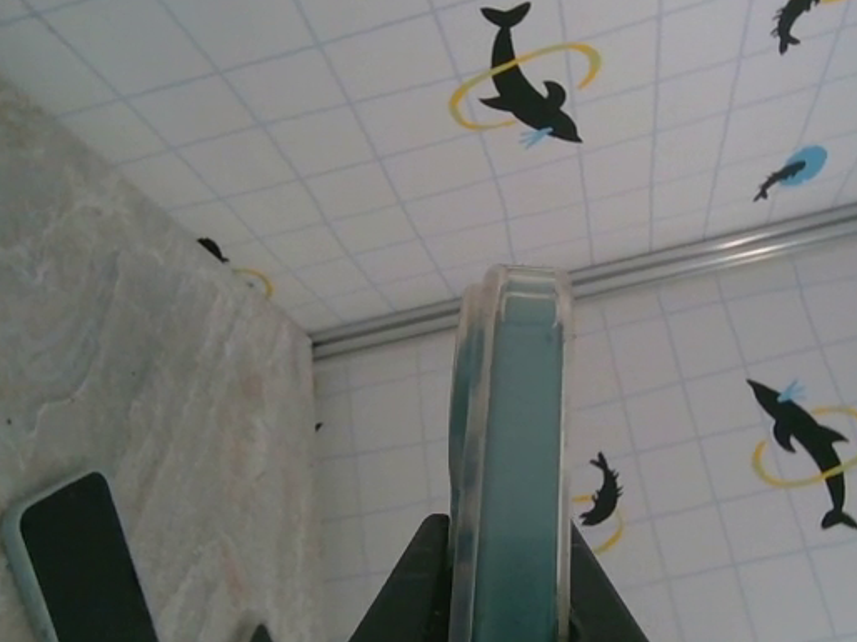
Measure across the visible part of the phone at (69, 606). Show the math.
Real size ≈ 7.0 cm
Opposite edges: (31, 619), (139, 584)
Size in the image = √((139 - 31)² + (619 - 584)²) = 114 px
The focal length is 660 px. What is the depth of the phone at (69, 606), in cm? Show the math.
Distance from the camera = focal length × real size / size in the image = 660 × 7.0 / 114 = 40.5 cm
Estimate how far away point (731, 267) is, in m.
0.822
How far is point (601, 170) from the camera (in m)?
0.662
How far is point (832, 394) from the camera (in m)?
0.749
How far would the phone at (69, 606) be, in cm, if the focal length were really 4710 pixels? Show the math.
Distance from the camera = focal length × real size / size in the image = 4710 × 7.0 / 114 = 289.2 cm
